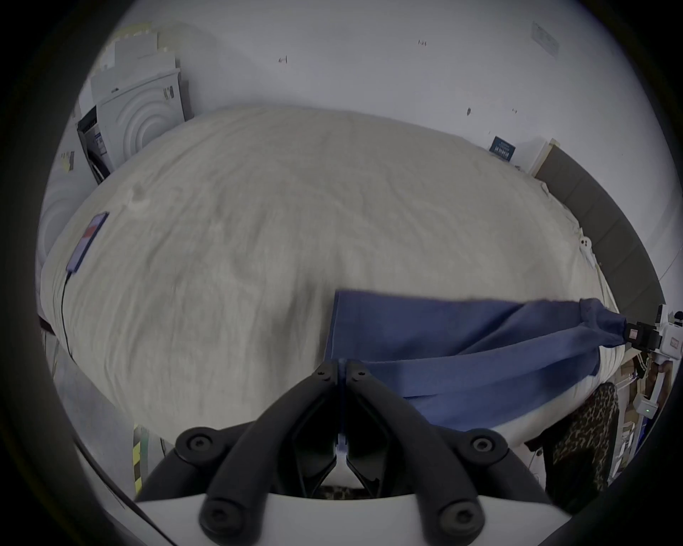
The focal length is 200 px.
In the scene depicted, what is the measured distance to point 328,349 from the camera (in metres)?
0.18

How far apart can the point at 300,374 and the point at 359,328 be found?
7.0 centimetres

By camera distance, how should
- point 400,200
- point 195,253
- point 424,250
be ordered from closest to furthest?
point 195,253
point 424,250
point 400,200

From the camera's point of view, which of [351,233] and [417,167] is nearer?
[351,233]

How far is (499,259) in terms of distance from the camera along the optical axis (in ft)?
0.93

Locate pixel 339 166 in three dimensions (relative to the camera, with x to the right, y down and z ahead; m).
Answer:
(-0.005, -0.205, 0.352)

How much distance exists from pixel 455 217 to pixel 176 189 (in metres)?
0.52

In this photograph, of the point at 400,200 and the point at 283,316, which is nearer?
the point at 283,316

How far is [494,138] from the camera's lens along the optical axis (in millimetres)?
756

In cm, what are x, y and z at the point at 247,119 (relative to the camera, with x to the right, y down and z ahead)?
(-33.4, -54.4, 52.4)

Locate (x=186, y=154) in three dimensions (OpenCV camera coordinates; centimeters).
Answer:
(-40.1, -30.6, 35.4)

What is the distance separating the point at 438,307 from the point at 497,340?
89 mm

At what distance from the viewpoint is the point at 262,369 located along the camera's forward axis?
0.16 meters

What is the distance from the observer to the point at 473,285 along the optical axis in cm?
24.3

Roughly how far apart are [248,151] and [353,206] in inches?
11.32

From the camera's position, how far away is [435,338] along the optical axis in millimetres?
188

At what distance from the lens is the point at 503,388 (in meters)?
0.15

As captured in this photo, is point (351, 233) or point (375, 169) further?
point (375, 169)

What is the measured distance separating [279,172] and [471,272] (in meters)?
0.35

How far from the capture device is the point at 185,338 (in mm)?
157

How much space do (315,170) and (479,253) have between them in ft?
1.05

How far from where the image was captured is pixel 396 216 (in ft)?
0.95

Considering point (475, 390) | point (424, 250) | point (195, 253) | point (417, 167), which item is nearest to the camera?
point (475, 390)
